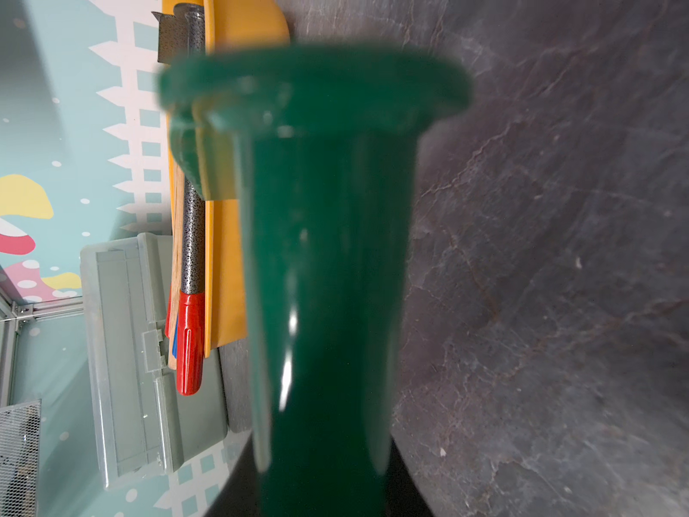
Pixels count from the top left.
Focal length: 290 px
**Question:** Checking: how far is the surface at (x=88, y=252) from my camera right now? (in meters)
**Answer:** I'd say 0.49 meters.

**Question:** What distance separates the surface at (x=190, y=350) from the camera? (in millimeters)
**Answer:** 287 millimeters or so.

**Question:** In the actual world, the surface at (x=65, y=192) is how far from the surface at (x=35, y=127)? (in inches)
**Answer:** The distance is about 5 inches.

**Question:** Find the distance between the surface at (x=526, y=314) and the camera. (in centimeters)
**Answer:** 12 centimeters, roughly.

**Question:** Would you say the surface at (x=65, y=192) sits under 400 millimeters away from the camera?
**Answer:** No

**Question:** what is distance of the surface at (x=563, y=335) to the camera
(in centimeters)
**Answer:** 11 centimeters, roughly.

